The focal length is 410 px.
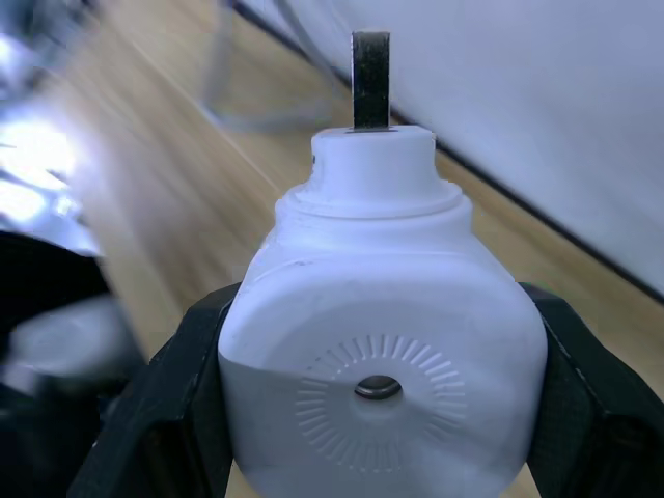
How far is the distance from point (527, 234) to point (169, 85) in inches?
16.70

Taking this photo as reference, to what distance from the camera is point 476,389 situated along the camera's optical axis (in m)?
0.07

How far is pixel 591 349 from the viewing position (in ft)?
0.22

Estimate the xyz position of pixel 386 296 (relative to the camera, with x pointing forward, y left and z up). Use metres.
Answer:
(0.063, -0.008, -0.008)

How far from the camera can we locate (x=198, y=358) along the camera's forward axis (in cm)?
6.6

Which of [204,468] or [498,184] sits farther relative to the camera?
[498,184]

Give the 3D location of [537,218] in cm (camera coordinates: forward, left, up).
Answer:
(25.7, -13.2, 1.8)

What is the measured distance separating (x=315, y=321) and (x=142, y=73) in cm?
55.8

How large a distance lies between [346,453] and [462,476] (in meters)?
0.02

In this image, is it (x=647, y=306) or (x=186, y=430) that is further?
(x=647, y=306)

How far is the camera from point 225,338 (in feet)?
0.22

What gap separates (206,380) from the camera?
0.06 meters

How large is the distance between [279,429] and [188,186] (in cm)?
38.6

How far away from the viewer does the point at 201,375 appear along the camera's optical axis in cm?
6.3

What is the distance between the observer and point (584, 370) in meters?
0.06

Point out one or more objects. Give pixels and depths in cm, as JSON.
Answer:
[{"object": "mosquito repellent heater", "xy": [383, 363], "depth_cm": 6.8}]

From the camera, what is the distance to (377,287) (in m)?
0.06
